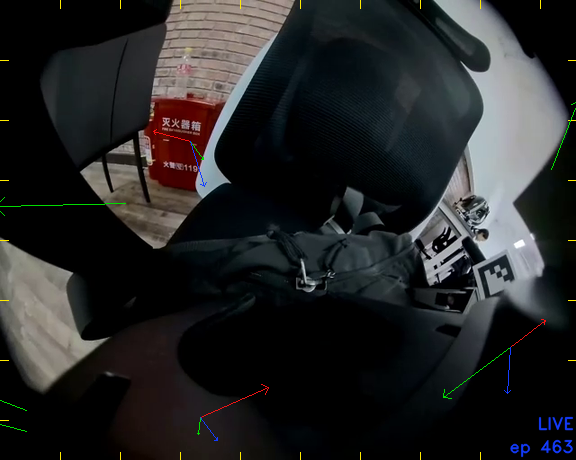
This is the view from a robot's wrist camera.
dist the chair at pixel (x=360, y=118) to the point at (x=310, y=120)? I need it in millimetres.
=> Approximately 74 millimetres
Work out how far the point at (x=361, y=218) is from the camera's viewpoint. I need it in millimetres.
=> Approximately 278 millimetres
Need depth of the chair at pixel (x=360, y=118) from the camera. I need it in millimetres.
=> Approximately 148 millimetres
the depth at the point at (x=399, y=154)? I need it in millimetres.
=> Approximately 177 millimetres
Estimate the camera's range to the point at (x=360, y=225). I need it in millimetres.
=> Approximately 273 millimetres
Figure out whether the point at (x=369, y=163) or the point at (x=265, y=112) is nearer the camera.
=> The point at (x=265, y=112)
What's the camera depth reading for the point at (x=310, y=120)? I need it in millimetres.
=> Approximately 153 millimetres
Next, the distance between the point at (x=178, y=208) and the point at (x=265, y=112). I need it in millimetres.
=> Approximately 777 millimetres
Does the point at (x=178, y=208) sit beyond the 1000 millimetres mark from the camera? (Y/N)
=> N
